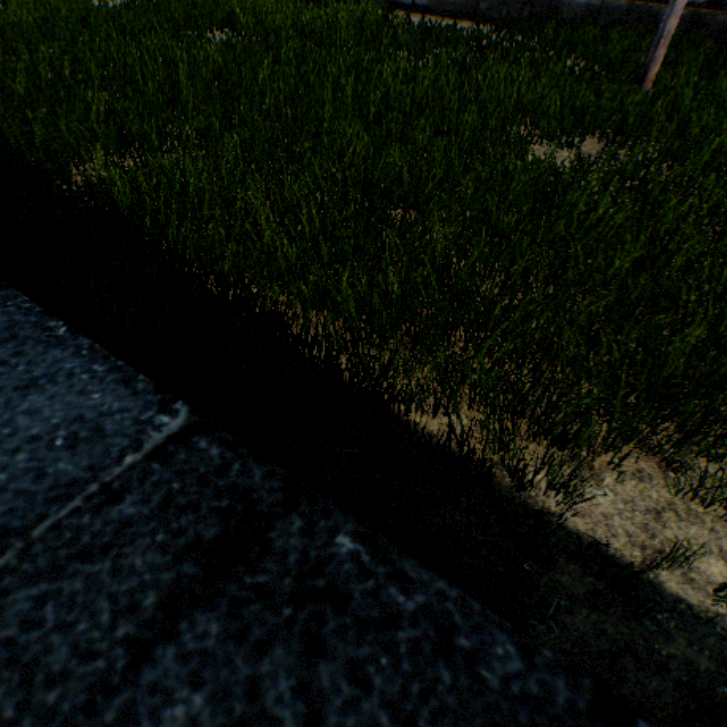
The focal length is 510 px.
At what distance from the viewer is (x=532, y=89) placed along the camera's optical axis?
8806mm

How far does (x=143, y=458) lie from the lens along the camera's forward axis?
244cm

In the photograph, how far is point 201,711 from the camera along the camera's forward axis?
1.71 meters

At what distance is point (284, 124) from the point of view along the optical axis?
718 cm

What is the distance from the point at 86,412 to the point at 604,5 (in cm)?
1442

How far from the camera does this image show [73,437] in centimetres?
249

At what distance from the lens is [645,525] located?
10.4 ft

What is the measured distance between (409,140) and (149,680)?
6.96 meters

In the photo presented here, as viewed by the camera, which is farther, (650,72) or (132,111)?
(650,72)

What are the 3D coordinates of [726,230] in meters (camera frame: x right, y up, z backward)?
(3.48, 1.29, -5.19)

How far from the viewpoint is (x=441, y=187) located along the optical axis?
5.67 meters

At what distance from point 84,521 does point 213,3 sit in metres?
15.3

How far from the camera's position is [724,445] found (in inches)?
141

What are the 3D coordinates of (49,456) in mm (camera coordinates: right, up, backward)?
(-1564, -463, -2402)

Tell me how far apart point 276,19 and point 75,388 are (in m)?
11.5

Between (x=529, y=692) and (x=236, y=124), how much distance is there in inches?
275

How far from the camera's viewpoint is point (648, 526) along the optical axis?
3.16m

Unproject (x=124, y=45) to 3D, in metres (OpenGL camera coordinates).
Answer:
(-4.78, 6.31, -9.80)

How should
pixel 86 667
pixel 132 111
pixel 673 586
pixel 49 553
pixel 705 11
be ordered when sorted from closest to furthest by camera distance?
pixel 86 667 < pixel 49 553 < pixel 673 586 < pixel 132 111 < pixel 705 11

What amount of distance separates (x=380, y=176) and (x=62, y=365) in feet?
13.7

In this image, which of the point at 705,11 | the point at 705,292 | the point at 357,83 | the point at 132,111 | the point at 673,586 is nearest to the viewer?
the point at 673,586

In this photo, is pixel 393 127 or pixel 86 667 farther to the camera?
pixel 393 127

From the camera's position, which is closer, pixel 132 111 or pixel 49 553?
pixel 49 553
